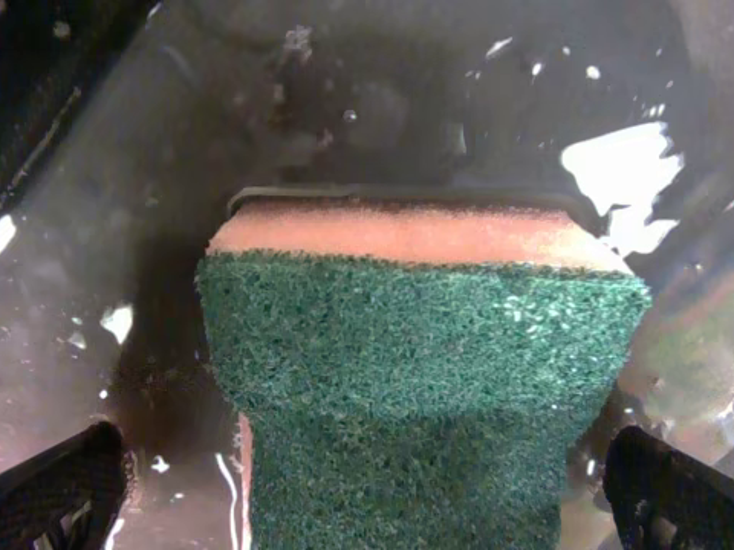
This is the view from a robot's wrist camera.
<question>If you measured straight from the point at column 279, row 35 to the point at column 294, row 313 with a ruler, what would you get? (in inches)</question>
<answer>1.7</answer>
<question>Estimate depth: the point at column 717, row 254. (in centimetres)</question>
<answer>8.6</answer>
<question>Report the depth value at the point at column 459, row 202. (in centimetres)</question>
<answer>8.3</answer>
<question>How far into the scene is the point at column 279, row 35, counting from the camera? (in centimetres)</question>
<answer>7.5</answer>
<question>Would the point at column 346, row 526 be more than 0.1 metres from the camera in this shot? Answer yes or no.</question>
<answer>no</answer>
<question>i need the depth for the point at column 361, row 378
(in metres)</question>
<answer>0.069</answer>
